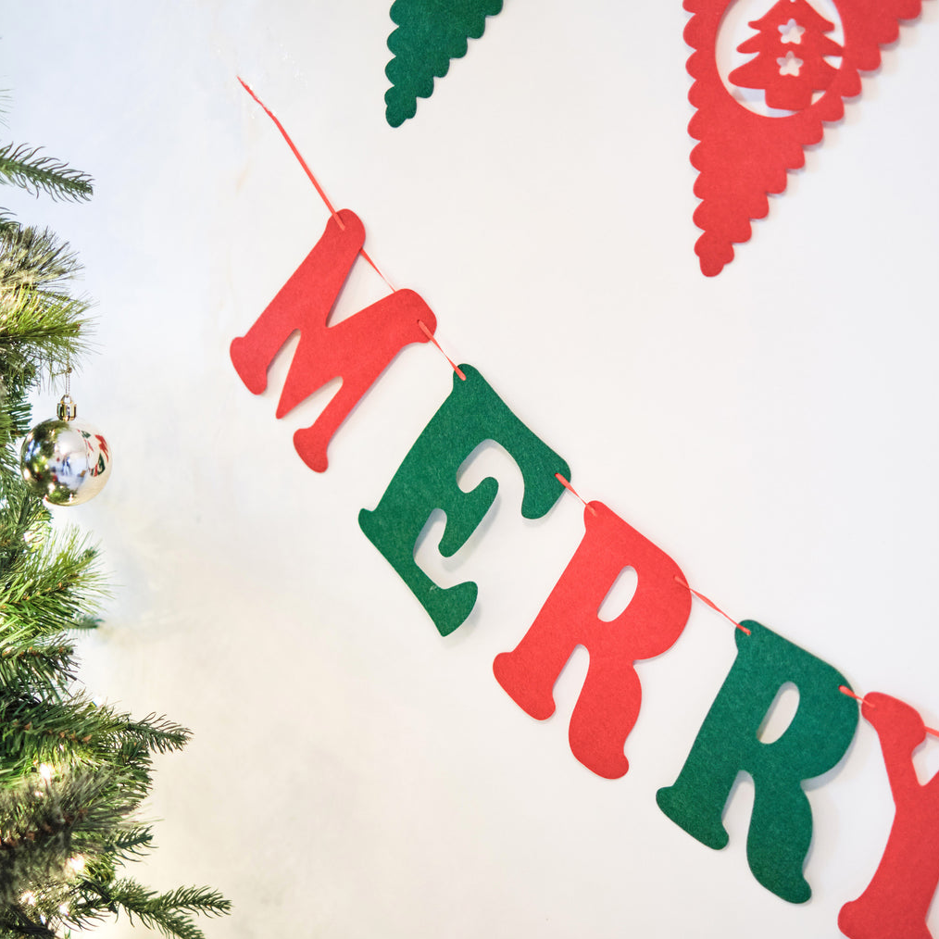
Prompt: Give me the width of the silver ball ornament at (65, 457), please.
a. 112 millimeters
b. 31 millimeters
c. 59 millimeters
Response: c.

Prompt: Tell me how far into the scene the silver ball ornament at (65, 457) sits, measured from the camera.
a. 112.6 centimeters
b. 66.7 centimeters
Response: b.

